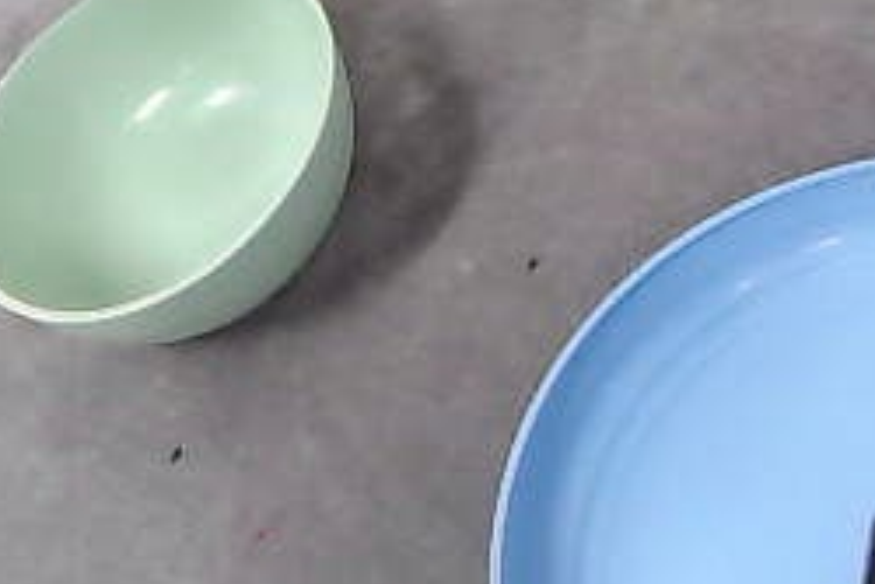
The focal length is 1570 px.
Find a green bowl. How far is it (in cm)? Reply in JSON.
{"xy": [155, 166], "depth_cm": 55.6}
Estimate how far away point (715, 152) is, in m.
0.448
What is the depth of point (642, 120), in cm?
46.6
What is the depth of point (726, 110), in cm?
45.5
